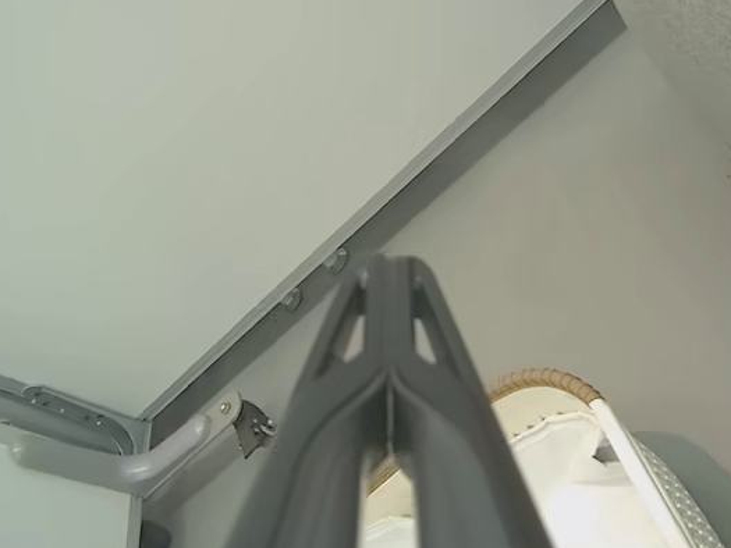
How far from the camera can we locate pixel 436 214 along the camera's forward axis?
87.7cm

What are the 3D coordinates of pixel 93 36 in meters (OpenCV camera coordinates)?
(-0.272, -0.240, 0.676)

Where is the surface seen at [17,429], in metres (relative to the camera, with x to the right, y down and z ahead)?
(-0.455, 0.203, 0.883)

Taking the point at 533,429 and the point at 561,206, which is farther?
the point at 561,206

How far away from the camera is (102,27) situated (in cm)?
67.2

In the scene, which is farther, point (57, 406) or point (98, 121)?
point (57, 406)

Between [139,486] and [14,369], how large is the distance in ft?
0.803

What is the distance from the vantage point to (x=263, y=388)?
38.57 inches

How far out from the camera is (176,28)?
68.2 cm

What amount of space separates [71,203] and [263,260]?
24.1cm

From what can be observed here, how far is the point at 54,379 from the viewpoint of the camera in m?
0.976

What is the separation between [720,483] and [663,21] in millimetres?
331

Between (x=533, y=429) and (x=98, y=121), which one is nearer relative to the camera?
(x=533, y=429)

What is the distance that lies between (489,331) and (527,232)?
11.9 cm

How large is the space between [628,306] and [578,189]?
15.9 centimetres

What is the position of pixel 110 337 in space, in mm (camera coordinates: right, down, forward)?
(-352, 86, 938)

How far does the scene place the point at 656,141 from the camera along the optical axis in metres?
0.668

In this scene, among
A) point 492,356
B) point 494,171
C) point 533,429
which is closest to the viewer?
point 533,429

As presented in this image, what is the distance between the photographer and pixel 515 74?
768 mm

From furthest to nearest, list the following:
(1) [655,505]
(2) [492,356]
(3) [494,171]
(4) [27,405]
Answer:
(4) [27,405] → (3) [494,171] → (2) [492,356] → (1) [655,505]

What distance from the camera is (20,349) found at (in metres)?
0.932

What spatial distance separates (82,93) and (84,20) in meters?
0.080

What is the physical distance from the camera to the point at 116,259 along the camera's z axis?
855 mm
